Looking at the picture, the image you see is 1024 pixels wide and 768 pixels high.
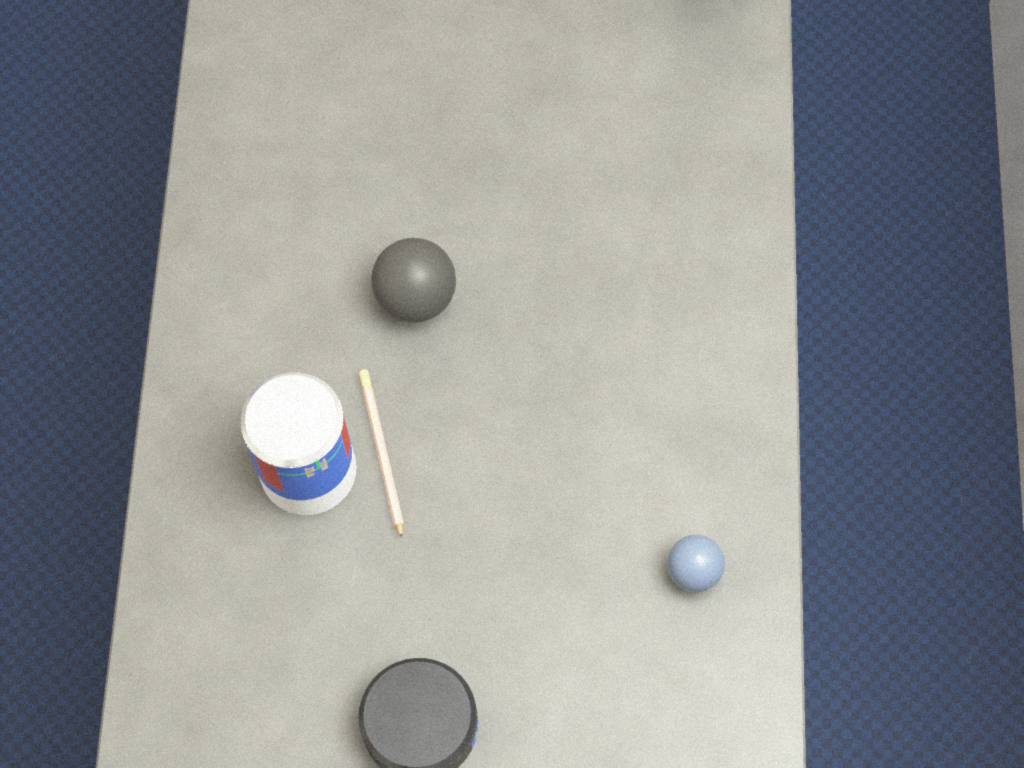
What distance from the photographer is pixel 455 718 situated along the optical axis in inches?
57.30

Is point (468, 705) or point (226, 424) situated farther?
point (226, 424)

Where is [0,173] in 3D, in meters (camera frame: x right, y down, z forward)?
(-0.598, -0.246, 2.382)

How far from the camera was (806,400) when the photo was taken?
7.342ft

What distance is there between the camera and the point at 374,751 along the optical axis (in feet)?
4.755

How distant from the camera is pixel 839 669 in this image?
6.940ft

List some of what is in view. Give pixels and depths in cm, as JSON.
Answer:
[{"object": "ball", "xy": [696, 563], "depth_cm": 149.0}]

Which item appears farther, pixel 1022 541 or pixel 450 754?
pixel 1022 541

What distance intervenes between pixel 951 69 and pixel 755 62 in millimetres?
768

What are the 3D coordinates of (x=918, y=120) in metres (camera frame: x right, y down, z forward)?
(0.474, -0.307, 2.376)

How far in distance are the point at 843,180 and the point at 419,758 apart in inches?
44.25

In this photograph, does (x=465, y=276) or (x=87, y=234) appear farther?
(x=87, y=234)

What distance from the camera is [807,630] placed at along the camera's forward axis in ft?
6.998

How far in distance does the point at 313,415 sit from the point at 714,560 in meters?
0.311

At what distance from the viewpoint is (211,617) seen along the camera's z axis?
5.011 feet

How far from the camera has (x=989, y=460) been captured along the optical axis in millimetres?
2204

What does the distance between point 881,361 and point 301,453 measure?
0.974 meters

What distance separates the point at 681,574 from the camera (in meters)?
1.495
